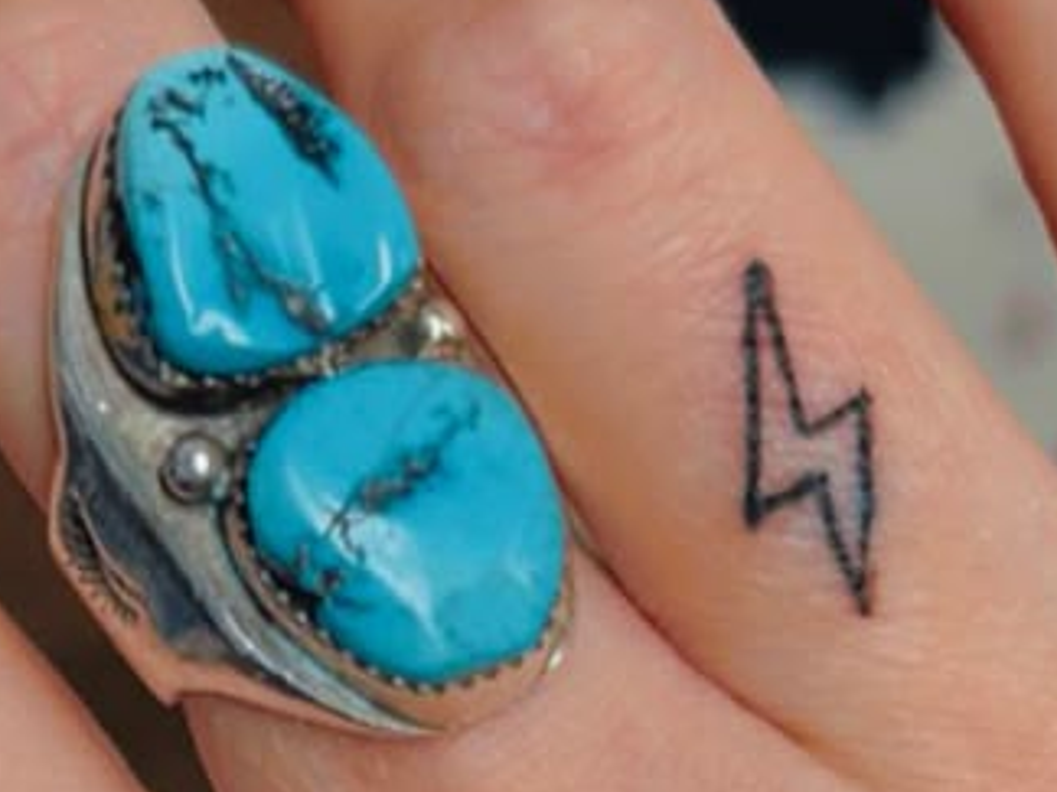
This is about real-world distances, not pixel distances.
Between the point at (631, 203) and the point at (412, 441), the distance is 1.9 centimeters.
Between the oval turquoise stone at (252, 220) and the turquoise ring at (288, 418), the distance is 1.0 centimeters.
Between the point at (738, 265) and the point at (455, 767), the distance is 2.9 centimeters.
